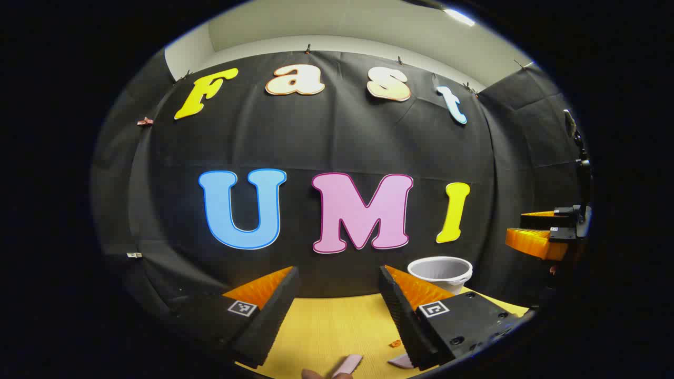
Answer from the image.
- Point x=436, y=177 is how far from the camera? Round it.
- 0.57 m
- Find the depth of point x=388, y=126. Round it.
- 0.54 m
- Need depth of point x=273, y=138 from the camera. Round it.
- 0.49 m
- depth of point x=398, y=238
Round it.
- 0.55 m
- Using depth, how far is point x=388, y=126 from point x=436, y=177? Round it.
- 0.29 m
